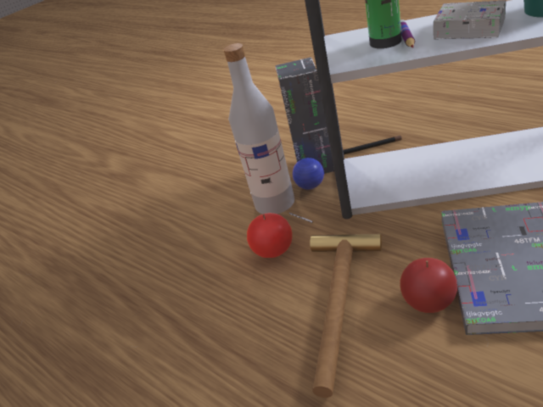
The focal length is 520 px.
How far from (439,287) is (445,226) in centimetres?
16.3

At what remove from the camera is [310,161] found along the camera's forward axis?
94.7 cm

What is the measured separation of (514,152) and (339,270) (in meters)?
0.412

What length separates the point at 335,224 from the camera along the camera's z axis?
882 mm

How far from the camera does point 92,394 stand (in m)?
0.713

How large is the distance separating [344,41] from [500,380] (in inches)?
21.19

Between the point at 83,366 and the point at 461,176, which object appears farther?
the point at 461,176

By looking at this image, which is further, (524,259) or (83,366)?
(83,366)

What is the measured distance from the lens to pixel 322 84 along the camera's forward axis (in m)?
0.739

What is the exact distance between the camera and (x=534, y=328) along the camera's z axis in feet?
2.084

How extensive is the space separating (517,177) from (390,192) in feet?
0.686

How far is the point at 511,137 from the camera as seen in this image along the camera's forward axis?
3.100ft

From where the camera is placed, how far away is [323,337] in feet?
2.206

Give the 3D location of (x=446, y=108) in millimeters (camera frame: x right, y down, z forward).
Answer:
(377, -203, 1102)

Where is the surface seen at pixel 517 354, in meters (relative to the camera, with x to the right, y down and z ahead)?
(0.298, 0.182, 0.618)

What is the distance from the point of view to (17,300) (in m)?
0.907

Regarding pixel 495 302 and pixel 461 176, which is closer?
pixel 495 302
